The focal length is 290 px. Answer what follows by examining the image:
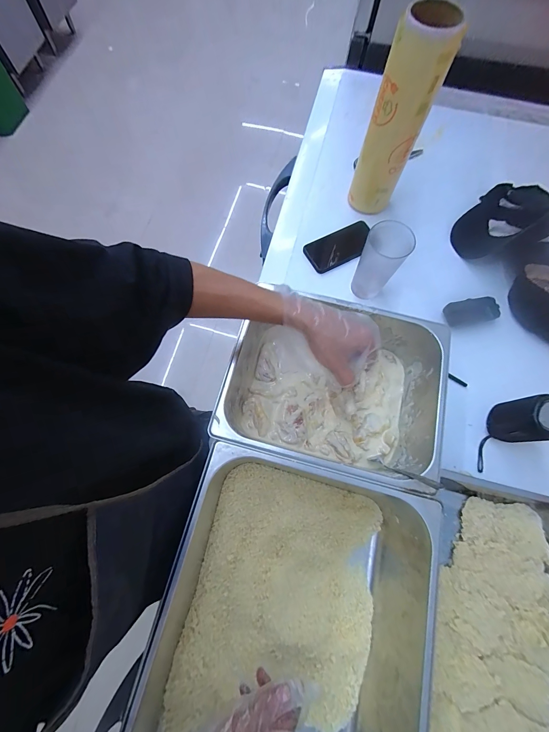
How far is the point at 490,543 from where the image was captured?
18.79 inches

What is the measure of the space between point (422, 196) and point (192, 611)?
37.09 inches

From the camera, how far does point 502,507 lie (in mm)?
504

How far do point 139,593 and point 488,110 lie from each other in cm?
126.0

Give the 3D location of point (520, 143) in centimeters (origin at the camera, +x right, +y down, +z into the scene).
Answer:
(63.4, -57.1, 77.8)

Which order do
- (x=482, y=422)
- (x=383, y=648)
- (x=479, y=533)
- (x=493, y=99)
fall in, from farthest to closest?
(x=493, y=99) → (x=482, y=422) → (x=479, y=533) → (x=383, y=648)

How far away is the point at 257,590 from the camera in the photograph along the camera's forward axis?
436 millimetres

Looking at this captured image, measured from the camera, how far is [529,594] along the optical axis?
45.2cm

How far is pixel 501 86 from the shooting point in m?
0.776

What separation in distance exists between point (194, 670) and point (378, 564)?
12.05 inches

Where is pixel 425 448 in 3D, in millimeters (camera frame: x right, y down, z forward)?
(215, 119, 419)

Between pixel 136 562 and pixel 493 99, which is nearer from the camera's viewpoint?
pixel 136 562

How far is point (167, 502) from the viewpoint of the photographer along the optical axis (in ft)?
1.132

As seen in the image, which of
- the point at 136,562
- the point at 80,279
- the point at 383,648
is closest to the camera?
the point at 80,279

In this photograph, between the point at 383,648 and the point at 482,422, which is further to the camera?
the point at 482,422

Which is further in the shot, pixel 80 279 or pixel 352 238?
pixel 352 238

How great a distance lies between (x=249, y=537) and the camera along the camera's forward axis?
46.1 centimetres

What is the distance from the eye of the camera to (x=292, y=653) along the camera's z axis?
411 mm

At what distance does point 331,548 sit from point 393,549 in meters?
0.094

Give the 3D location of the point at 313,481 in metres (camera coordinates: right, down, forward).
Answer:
(0.064, 0.192, 0.479)

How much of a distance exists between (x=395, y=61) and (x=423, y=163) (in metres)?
0.352

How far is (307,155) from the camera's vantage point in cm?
76.9

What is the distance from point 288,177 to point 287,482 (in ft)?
2.432
